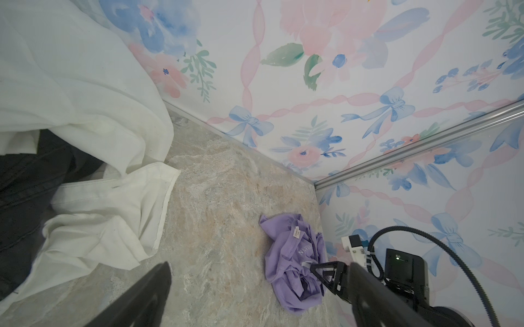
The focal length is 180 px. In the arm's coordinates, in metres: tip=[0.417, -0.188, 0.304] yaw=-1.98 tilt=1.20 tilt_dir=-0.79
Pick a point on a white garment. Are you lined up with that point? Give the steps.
White garment: at (85, 84)
Spot straight below the gripper: (119, 289)
Offset right in the image ≈ -0.135 m
Offset up in the image ≈ 0.208 m
Image right, in the arm's axes = (cos(yaw), sin(yaw)) = (cos(-1.98), sin(-1.98)) = (-0.398, -0.917)
Image up, in the arm's axes = (-sin(yaw), cos(yaw)) = (0.917, -0.398)
Move = offset right × image right + offset up × image up = -0.135 × (-0.398, -0.917) + 0.208 × (0.917, -0.398) = (0.244, 0.041) m
Target = tip + move = (0.417, -0.188) + (0.244, 0.041) = (0.661, -0.147) m
Distance to move = √(0.244² + 0.041²) = 0.247 m
Lined up (within 0.02 m)? 0.247 ≥ 0.02, so no
